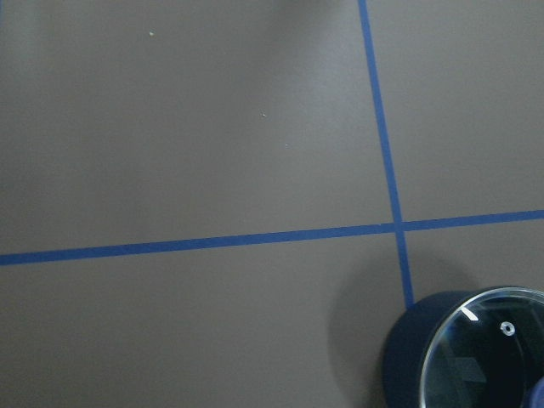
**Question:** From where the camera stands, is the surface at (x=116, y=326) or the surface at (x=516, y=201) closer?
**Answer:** The nearer to the camera, of the surface at (x=116, y=326) and the surface at (x=516, y=201), is the surface at (x=116, y=326).

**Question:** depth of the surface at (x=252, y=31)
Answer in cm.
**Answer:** Looking through the camera, the surface at (x=252, y=31) is about 43.9 cm away.

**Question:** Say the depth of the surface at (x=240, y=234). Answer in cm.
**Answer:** As far as I can tell, the surface at (x=240, y=234) is 39.7 cm from the camera.

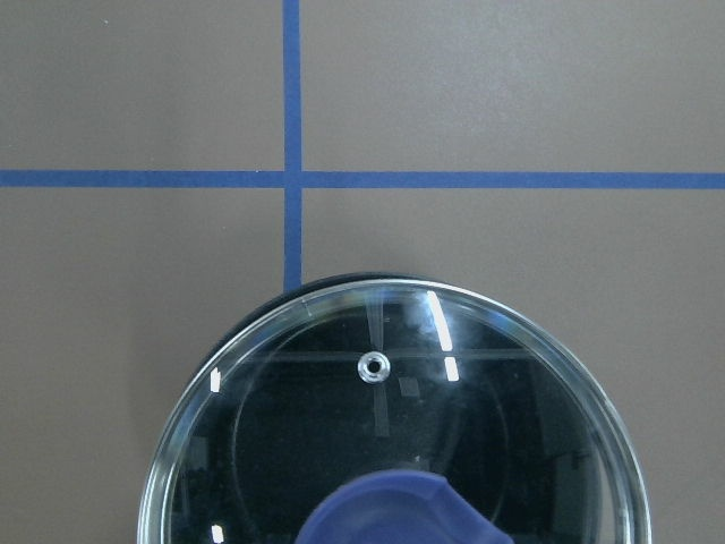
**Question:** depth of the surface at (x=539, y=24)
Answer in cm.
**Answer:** Looking through the camera, the surface at (x=539, y=24) is about 32.6 cm away.

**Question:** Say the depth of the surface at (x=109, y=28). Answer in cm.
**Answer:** As far as I can tell, the surface at (x=109, y=28) is 31.7 cm from the camera.

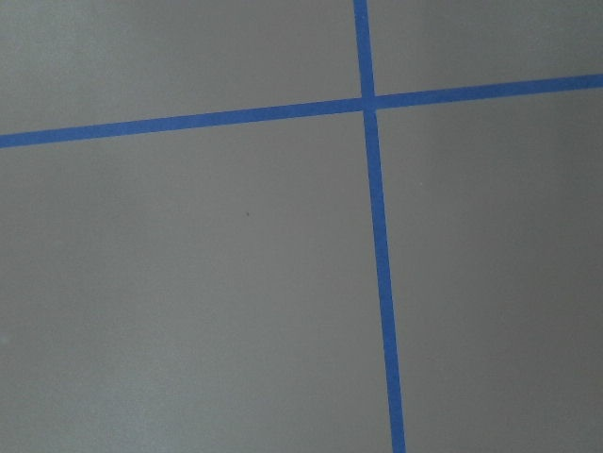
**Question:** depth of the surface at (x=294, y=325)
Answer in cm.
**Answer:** Looking through the camera, the surface at (x=294, y=325) is about 35.2 cm away.

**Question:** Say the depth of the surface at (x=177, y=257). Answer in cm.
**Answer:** As far as I can tell, the surface at (x=177, y=257) is 35.4 cm from the camera.

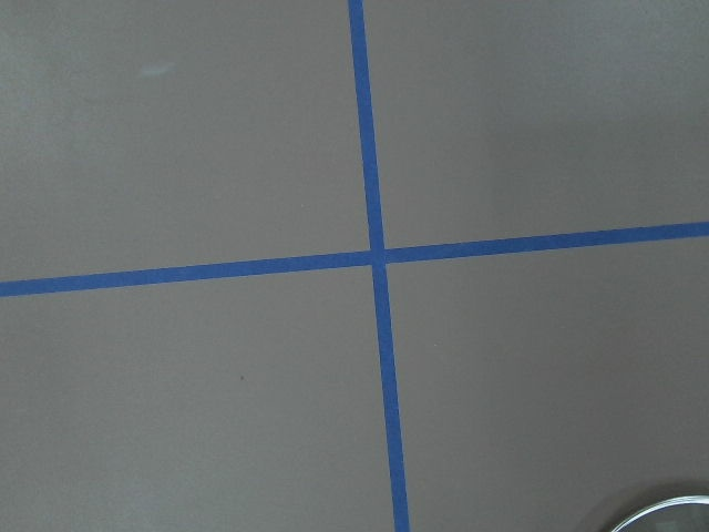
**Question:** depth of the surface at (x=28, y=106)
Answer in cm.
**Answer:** Looking through the camera, the surface at (x=28, y=106) is about 36.5 cm away.

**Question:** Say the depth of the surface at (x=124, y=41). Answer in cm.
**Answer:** As far as I can tell, the surface at (x=124, y=41) is 36.6 cm from the camera.

